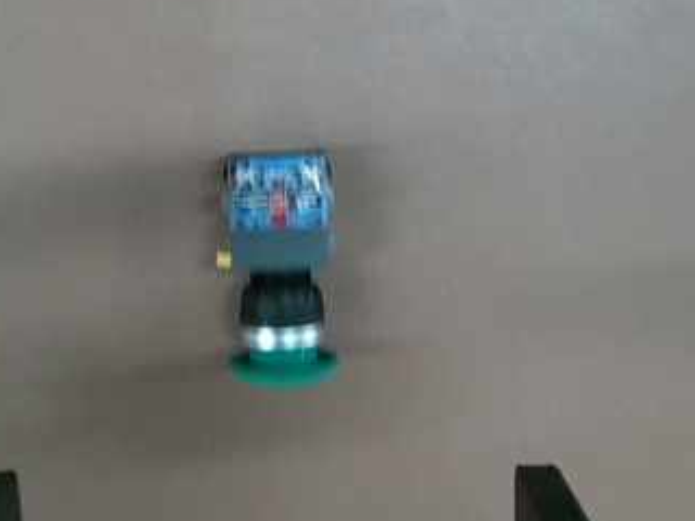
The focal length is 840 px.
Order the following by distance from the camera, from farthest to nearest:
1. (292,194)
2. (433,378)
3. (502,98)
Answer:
(433,378), (502,98), (292,194)

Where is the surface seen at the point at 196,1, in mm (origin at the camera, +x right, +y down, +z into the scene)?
(-53, -91, 286)

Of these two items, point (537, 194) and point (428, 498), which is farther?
point (428, 498)

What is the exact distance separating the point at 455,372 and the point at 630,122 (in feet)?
0.36

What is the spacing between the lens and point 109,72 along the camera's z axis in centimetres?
29.1

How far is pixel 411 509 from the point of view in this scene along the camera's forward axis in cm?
32.5

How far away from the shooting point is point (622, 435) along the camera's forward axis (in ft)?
1.05

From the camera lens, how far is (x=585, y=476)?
0.32 m

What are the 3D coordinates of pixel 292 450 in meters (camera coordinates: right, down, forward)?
(-0.021, 0.070, 0.321)

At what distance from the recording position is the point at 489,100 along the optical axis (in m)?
0.29

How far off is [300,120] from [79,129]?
80 mm

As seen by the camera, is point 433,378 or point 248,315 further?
point 433,378

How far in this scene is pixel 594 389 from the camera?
316 mm

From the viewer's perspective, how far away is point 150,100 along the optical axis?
0.963 feet

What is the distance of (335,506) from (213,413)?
0.06 m

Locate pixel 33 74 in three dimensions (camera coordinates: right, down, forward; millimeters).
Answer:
(-112, -66, 291)

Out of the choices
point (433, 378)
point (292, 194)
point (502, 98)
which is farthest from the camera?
point (433, 378)

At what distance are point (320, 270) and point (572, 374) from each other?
10.0cm

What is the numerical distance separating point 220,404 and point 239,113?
4.25 inches

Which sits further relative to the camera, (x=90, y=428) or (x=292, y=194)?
(x=90, y=428)

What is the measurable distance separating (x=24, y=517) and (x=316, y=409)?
0.12 m

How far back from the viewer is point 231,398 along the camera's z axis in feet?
1.04

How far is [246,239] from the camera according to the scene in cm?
27.4
